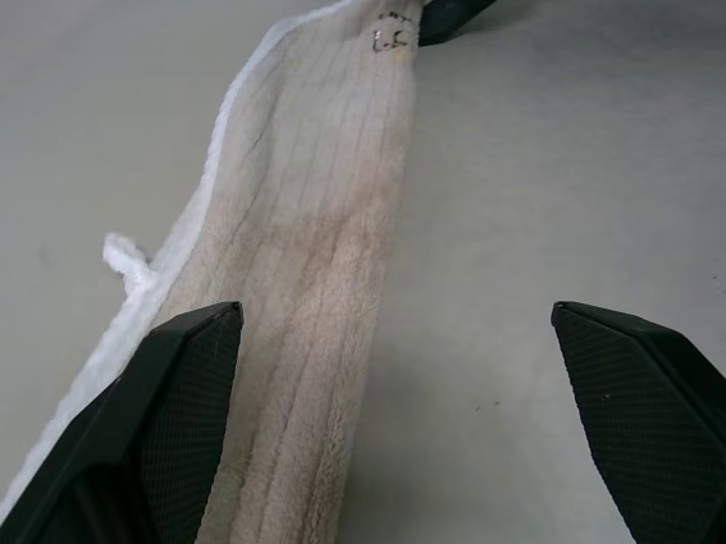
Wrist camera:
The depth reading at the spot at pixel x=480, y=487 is 14.0 cm.
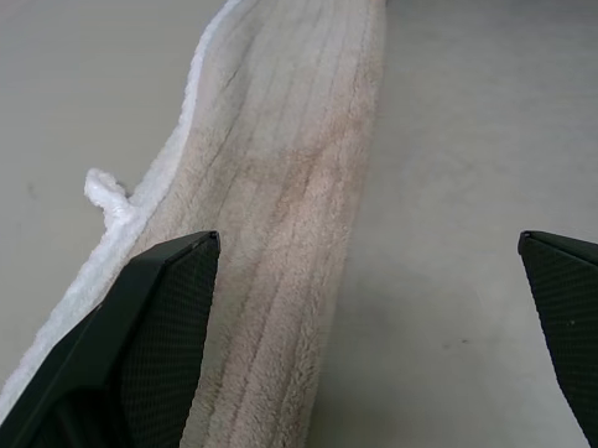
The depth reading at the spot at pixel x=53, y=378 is 6.1 cm.
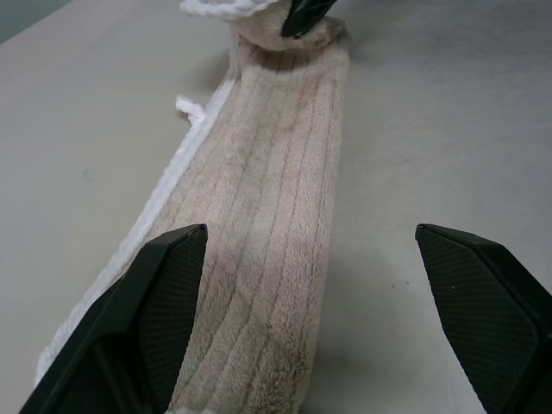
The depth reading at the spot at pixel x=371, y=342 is 13.1 cm.
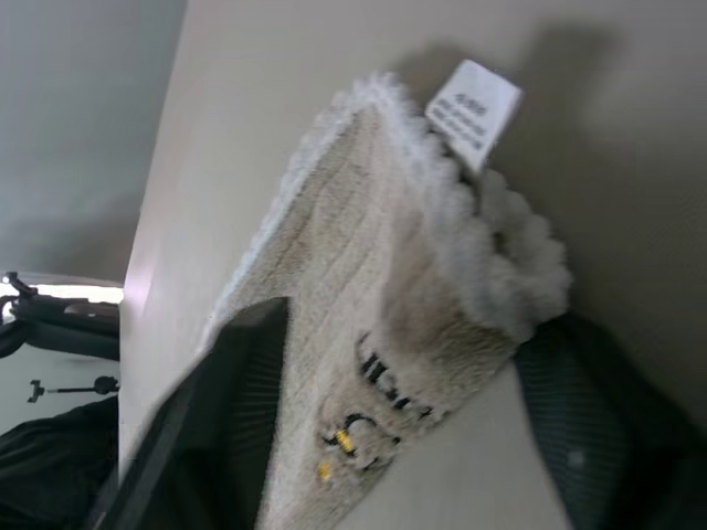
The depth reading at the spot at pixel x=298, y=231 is 15.7 cm.
